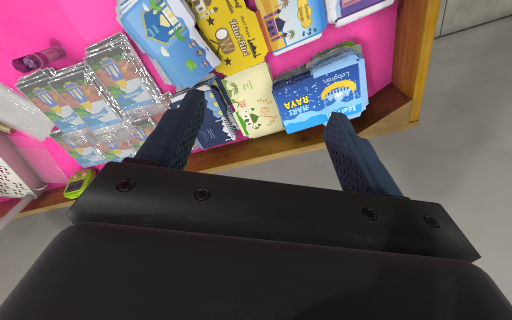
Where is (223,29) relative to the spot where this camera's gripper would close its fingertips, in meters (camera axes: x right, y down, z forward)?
(-0.059, -0.172, 0.186)

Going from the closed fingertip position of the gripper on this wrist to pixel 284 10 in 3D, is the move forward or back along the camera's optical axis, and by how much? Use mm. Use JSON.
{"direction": "forward", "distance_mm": 172}

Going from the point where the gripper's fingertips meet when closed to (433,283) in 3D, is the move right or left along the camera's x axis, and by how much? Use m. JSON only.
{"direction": "right", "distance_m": 0.034}

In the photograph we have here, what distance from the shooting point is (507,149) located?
1.556ft

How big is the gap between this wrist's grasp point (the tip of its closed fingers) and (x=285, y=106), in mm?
230

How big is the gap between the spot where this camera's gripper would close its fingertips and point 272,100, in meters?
0.28

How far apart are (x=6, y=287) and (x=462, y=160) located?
4.235 ft

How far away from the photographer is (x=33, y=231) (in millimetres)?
827

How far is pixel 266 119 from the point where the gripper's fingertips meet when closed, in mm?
296

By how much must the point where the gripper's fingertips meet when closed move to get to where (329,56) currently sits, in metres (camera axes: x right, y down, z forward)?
(0.111, -0.135, 0.196)

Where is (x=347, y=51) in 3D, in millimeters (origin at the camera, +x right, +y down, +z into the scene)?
(141, -167, 330)

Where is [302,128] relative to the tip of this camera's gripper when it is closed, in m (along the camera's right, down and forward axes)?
(0.077, -0.026, 0.244)

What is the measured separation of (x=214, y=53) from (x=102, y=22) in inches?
7.22

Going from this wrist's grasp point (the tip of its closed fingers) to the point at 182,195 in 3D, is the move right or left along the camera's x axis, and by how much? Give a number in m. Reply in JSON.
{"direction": "left", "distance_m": 0.028}

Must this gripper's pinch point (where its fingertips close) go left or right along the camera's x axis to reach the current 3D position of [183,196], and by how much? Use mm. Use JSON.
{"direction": "left", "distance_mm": 28}

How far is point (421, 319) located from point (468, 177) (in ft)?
1.92

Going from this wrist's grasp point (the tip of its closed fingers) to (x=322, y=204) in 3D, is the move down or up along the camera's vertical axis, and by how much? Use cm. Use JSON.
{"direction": "down", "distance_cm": 4.5}

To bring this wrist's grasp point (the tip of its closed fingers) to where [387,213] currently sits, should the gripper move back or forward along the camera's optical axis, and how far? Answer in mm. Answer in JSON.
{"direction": "back", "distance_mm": 83}

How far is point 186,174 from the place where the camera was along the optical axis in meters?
0.07

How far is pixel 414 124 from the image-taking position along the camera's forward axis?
14.42 inches
